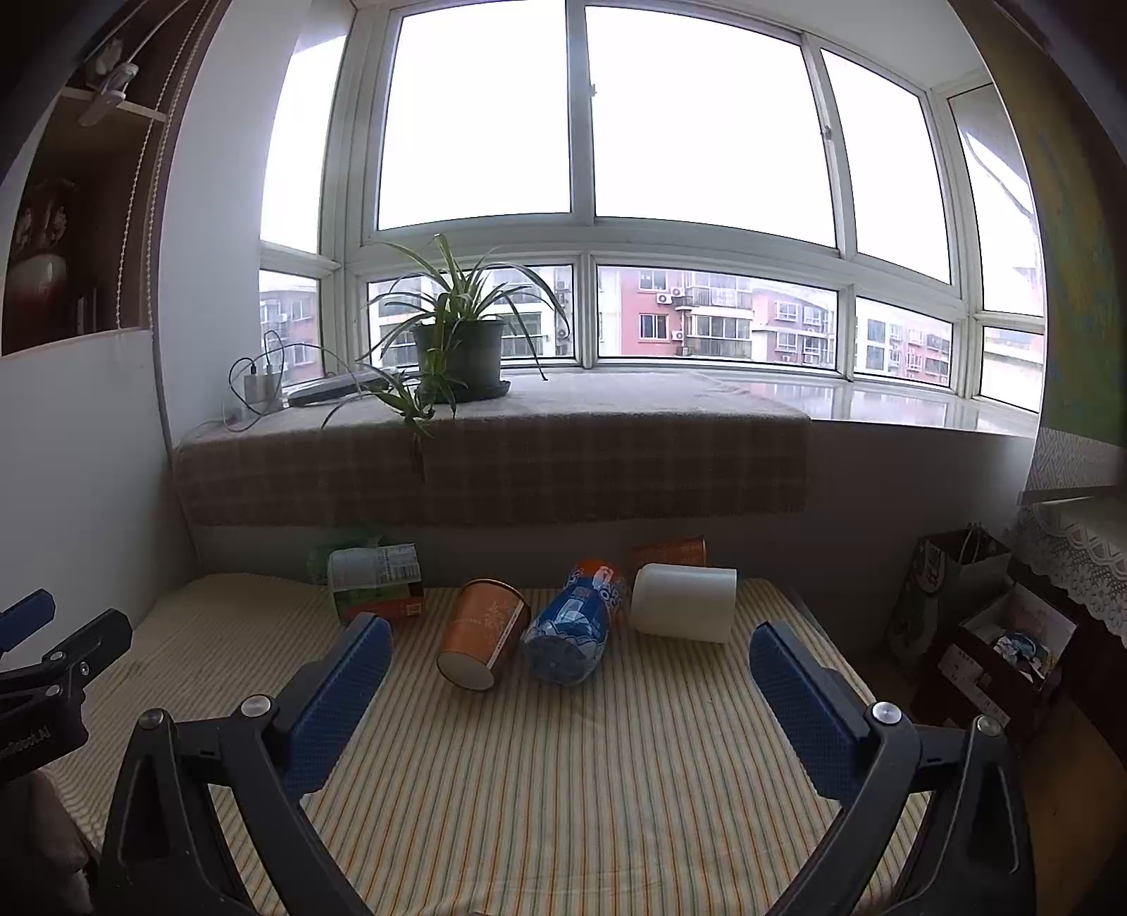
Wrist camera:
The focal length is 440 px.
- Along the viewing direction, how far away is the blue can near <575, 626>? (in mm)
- 343 millimeters.
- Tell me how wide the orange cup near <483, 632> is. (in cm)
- 6.4 centimeters.
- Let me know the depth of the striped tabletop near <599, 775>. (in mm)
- 263 millimeters.
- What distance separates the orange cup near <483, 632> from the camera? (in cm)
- 34.6 centimeters.
